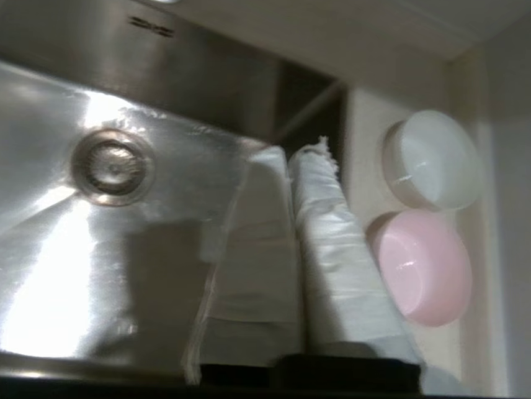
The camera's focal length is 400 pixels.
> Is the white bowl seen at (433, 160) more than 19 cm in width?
no
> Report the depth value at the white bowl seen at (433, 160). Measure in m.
Its depth is about 0.473 m.
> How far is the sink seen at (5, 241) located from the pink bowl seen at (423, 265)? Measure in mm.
Roughly 514 mm.
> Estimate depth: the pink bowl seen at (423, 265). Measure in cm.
That's 45.1 cm.
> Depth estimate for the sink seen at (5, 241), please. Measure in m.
Roughly 0.510 m from the viewpoint.
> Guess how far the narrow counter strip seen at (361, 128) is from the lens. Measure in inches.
Maybe 19.8 in.
